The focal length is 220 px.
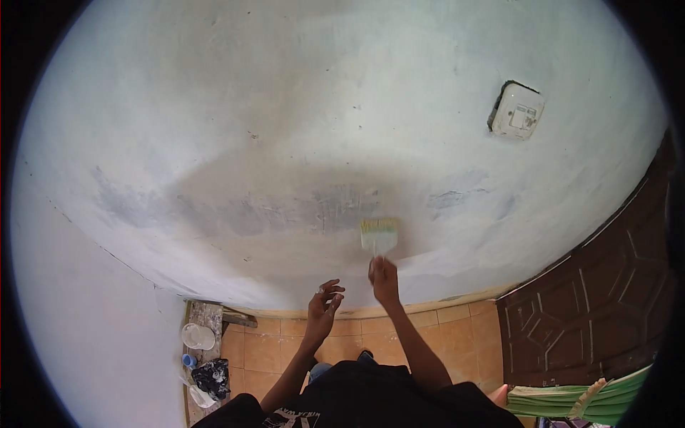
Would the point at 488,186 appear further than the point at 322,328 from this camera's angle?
No

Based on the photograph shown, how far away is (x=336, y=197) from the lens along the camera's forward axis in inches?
13.84

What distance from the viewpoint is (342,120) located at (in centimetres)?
23.3

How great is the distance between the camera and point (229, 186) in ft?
1.015

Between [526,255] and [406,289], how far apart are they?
0.581 m

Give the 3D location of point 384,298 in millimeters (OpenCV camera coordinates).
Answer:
(79, 165, 448)

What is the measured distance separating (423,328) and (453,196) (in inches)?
55.04

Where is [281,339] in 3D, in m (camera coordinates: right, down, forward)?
(-0.475, 0.848, 1.373)

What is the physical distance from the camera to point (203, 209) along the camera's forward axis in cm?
35.0

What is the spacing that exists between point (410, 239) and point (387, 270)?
89 millimetres

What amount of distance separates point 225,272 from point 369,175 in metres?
0.608

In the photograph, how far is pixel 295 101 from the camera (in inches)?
8.13

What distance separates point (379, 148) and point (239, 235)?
35.3 cm

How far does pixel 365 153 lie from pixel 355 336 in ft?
4.645

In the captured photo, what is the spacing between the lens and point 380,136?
0.251 m

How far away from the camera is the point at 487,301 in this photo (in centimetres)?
149.1

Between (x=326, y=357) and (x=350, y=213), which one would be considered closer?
(x=350, y=213)

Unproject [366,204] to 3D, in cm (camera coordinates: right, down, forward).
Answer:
(3.1, -2.9, 36.6)

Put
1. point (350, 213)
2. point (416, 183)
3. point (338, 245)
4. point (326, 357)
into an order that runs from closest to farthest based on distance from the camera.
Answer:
point (416, 183) < point (350, 213) < point (338, 245) < point (326, 357)

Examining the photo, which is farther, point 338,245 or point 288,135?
point 338,245

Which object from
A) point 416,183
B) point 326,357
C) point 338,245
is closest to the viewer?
point 416,183

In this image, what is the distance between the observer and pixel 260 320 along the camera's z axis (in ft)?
4.770

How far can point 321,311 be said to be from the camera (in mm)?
442
